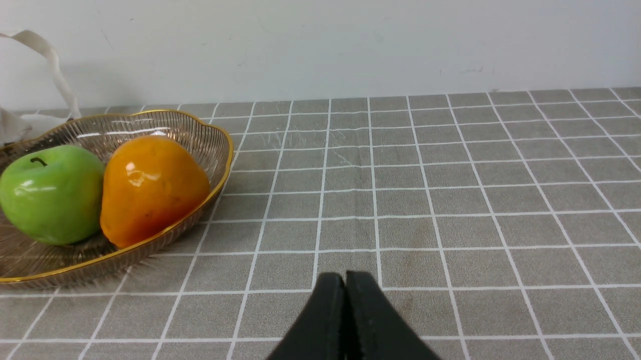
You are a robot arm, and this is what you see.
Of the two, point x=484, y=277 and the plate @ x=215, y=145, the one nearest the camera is point x=484, y=277.
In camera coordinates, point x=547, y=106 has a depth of 51.8 cm.
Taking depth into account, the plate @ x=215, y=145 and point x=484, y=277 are 27.0 cm apart.
